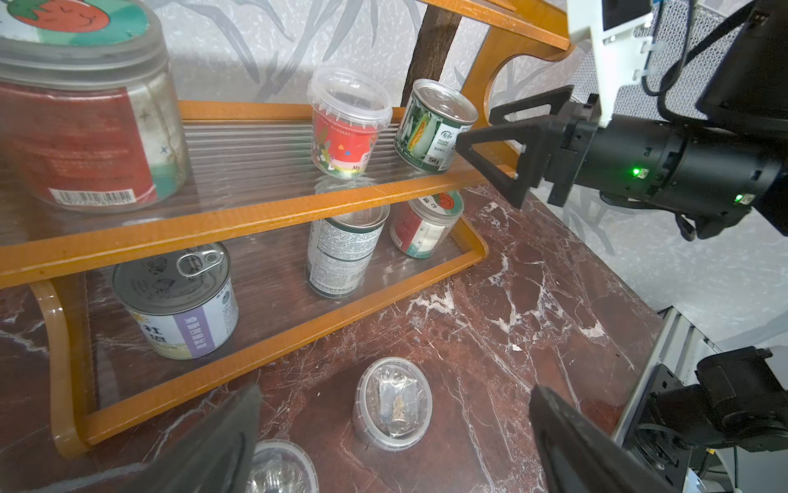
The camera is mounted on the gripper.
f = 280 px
What's the forward offset of the jar @ (91,127) from the fingertips along the tool axis (mm)? A rough figure will do. Tell me briefly.
Looks like 80 millimeters.
For the gripper to line up with the jar @ (91,127), what vertical move in the gripper frame is needed (mm)? A rough figure will do. Tell me briefly.
Around 75 millimeters up, I think.
What's the sideways correction so the jaws line up with the jar @ (91,127) (mm)? A rough figure will do. Tell me briefly.
Something like 145 millimeters to the left.
